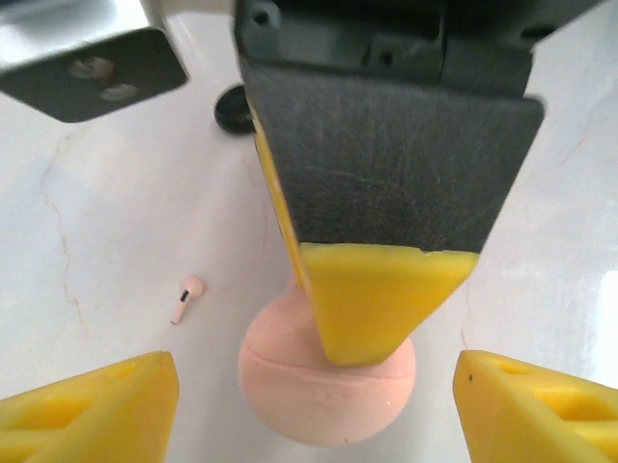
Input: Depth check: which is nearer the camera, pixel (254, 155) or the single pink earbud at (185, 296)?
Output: single pink earbud at (185, 296)
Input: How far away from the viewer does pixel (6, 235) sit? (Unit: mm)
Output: 333
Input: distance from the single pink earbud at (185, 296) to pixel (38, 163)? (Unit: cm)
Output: 25.3
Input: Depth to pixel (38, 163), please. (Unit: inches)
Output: 14.6
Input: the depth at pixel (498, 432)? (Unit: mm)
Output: 72
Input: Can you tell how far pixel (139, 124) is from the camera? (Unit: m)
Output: 0.359
